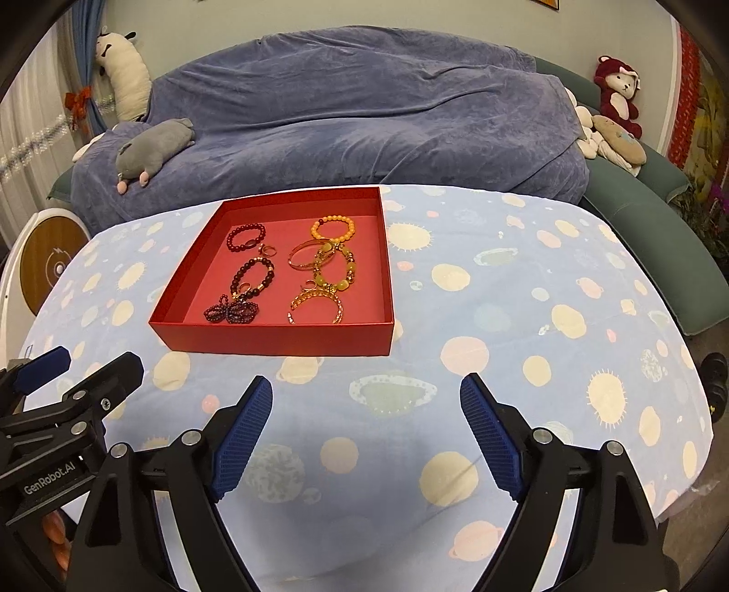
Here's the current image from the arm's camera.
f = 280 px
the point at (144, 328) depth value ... 0.276 metres
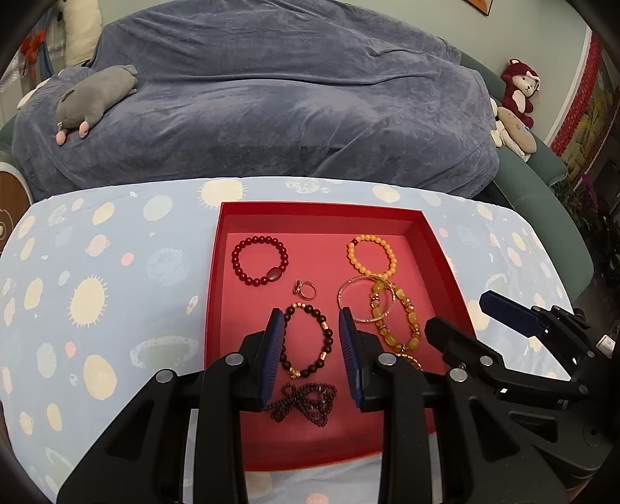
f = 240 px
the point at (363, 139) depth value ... 0.707 metres
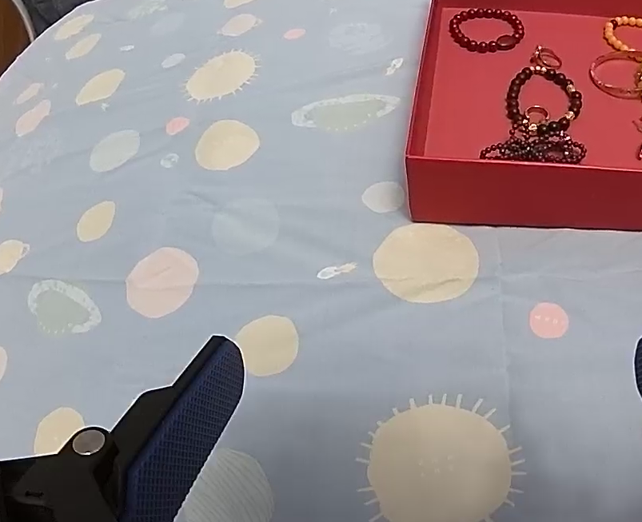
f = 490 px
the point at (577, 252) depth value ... 0.229 metres
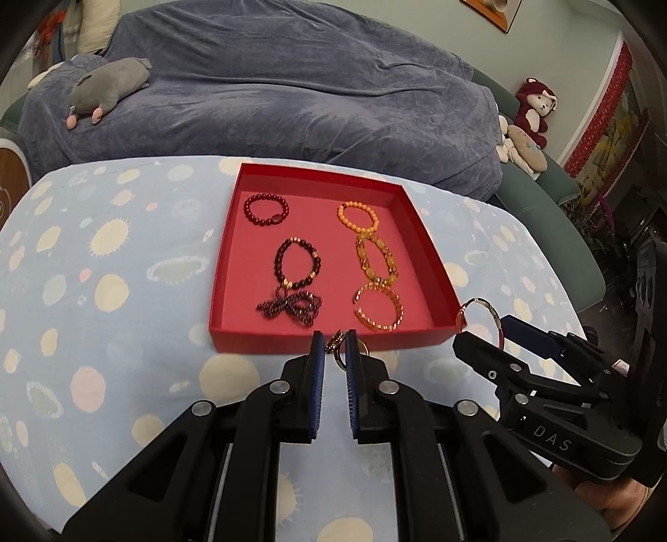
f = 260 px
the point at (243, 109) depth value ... 0.669 metres
